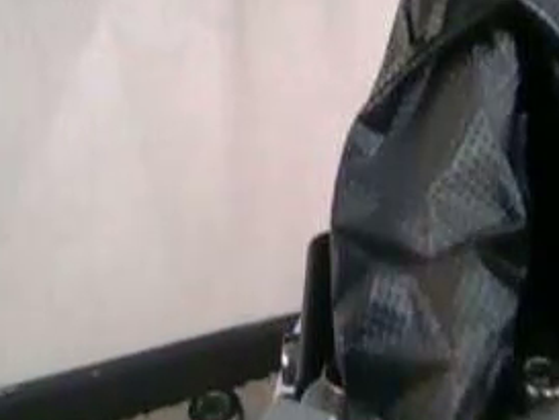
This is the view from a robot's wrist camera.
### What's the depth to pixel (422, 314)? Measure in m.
approx. 0.091 m

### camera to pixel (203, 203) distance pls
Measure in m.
approx. 0.482 m

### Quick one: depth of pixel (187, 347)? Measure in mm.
approx. 553 mm

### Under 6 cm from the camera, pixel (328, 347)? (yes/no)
no

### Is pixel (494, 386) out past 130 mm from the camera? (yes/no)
no

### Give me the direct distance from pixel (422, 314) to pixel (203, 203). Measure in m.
approx. 0.398 m

